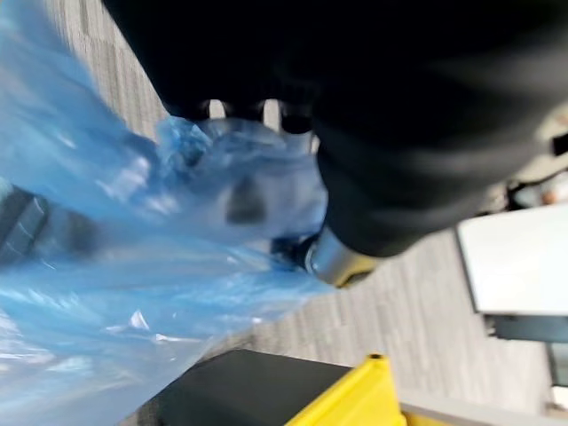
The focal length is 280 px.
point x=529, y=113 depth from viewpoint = 4.1 cm
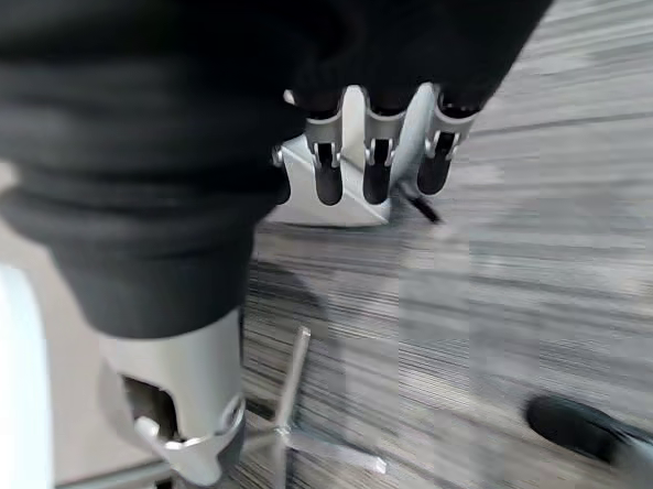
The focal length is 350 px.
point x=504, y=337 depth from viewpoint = 58.1 cm
